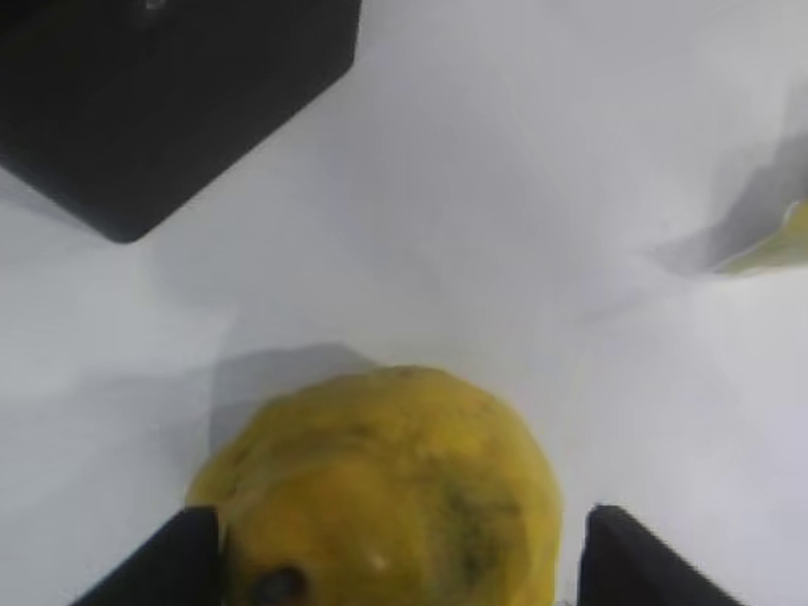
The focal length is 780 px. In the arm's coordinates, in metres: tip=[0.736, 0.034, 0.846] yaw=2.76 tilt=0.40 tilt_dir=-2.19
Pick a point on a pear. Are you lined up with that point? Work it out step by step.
Pear: pixel (388, 541)
Where the gripper would land: (402, 563)
Gap right in the picture ≈ -0.004 m
Gap up in the picture ≈ 0.006 m
Picture right, in the arm's axes = (cos(yaw), sin(yaw)) = (cos(2.76), sin(2.76)) = (-0.928, 0.372)
Picture up, in the arm's axes = (-sin(yaw), cos(yaw)) = (-0.372, -0.928)
Move = gap right * picture right + gap up * picture up = -0.004 * (-0.928, 0.372) + 0.006 * (-0.372, -0.928) = (0.001, -0.007) m
New position = tip + move = (0.736, 0.034) + (0.001, -0.007) = (0.737, 0.027) m
Length of the move = sqrt(0.001^2 + (-0.007)^2) = 0.007 m
Lined up (within 0.02 m)? 0.007 < 0.02, so yes
